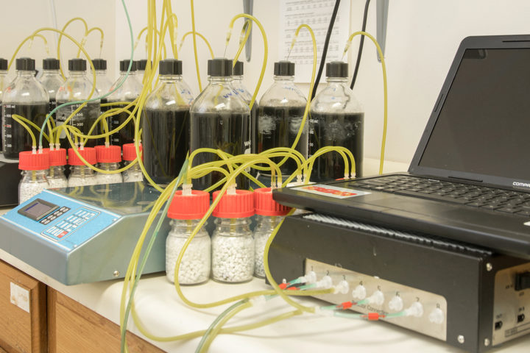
the spot at (340, 264) vs the glass bottle with dark liquid at pixel (219, 122), which is further away Answer: the glass bottle with dark liquid at pixel (219, 122)
Not the pixel distance, the real one: how far is the glass bottle with dark liquid at pixel (219, 122) from the glass bottle with white pellet at pixel (180, 234)? Answer: roughly 17.8 cm
For the spot at (341, 17) and the sticker on laptop at pixel (330, 191), whose distance to the camera is larger? Answer: the spot at (341, 17)
Which is farther from the spot the photo was taken from, the spot at (526, 9) or the spot at (108, 296)? Answer: the spot at (526, 9)
How far is the red bottle cap at pixel (235, 205) away from the spot at (341, 17)? Answer: roughly 57.8 cm
How far is the spot at (108, 296) away from the sticker on laptop at pixel (330, 191)? Answer: roughly 29.0 cm
